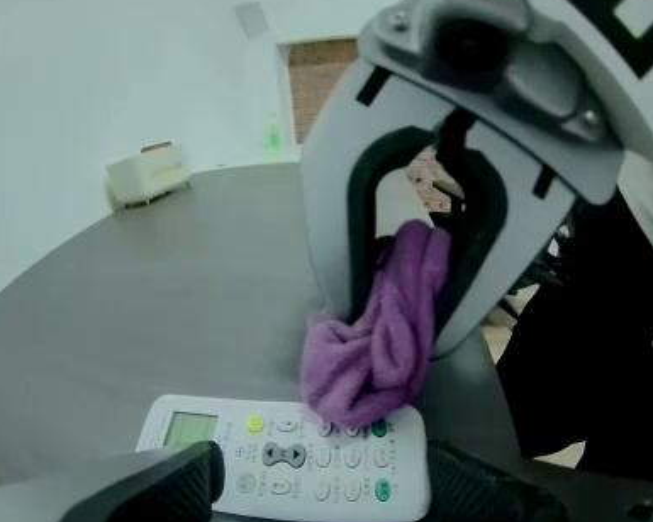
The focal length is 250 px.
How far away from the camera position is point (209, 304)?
209 mm

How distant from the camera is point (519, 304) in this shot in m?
1.254

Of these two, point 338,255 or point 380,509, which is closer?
point 380,509

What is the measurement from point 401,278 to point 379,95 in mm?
79

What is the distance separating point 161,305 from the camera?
0.211m

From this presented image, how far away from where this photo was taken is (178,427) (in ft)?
0.303

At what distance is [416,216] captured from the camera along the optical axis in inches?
14.97

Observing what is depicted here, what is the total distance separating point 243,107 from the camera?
1.272 meters

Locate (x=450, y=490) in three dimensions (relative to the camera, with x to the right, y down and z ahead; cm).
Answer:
(3.9, 6.7, 5.3)

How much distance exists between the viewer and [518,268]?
4.15 inches

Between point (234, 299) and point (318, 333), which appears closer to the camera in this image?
point (318, 333)

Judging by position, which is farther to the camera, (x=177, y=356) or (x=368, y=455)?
(x=177, y=356)

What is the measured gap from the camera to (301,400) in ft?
0.410

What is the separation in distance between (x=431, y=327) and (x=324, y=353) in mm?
51

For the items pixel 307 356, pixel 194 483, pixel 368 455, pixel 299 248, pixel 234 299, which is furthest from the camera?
pixel 299 248

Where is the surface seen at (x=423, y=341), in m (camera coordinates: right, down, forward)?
(0.045, 0.035, 0.109)

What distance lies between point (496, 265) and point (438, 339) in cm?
4.4

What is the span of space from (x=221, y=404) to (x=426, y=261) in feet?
0.392

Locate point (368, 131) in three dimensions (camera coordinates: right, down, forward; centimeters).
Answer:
(1.8, -5.5, 10.7)

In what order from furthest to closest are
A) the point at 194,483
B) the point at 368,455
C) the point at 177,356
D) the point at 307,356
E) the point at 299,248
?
the point at 299,248, the point at 177,356, the point at 307,356, the point at 368,455, the point at 194,483

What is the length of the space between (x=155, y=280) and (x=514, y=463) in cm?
31.9

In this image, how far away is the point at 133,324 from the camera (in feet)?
0.623

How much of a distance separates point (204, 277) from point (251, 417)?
0.611 feet
